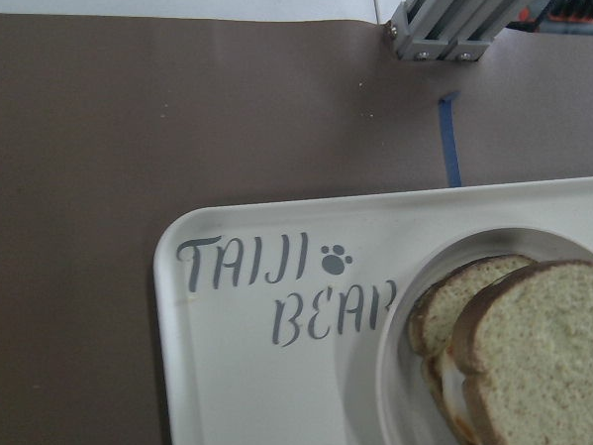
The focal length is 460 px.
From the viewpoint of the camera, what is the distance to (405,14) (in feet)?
1.039

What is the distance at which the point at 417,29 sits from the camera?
31.0cm

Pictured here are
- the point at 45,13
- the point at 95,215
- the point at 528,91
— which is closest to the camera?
the point at 95,215

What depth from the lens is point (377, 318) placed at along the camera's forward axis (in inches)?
11.47

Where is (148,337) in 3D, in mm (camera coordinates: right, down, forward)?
(-85, 66, 266)

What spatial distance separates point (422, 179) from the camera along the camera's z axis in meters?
0.319

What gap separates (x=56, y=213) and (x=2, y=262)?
3.9 centimetres

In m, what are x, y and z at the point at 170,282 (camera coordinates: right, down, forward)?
(-0.073, 0.035, 0.269)

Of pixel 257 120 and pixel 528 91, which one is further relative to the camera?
pixel 528 91

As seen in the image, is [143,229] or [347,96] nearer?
[143,229]

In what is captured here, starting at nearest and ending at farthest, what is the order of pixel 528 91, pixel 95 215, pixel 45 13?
pixel 95 215, pixel 45 13, pixel 528 91

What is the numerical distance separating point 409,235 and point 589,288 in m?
0.106

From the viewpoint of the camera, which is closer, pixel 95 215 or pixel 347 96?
pixel 95 215

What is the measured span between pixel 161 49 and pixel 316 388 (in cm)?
23.8

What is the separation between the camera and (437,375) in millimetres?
269

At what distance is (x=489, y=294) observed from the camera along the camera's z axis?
24.6 centimetres

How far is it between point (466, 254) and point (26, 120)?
0.945 feet

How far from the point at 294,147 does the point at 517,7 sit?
17.1 cm

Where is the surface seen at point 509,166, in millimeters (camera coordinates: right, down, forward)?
(156, -41, 335)

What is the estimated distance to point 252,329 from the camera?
27.6 centimetres

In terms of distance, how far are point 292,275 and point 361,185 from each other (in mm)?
77

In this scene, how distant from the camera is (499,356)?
0.765 feet

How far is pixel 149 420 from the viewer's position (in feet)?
0.843
